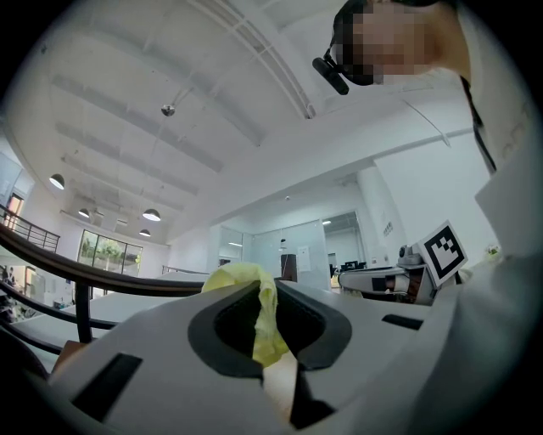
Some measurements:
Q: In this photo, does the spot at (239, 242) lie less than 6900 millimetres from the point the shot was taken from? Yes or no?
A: yes
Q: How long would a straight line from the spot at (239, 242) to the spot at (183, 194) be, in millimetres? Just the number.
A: 2626
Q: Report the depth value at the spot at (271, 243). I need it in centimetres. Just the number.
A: 410.0
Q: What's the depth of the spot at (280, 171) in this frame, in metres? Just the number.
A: 1.969
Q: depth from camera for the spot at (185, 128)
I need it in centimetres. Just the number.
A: 219.8
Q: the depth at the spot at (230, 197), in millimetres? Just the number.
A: 2617
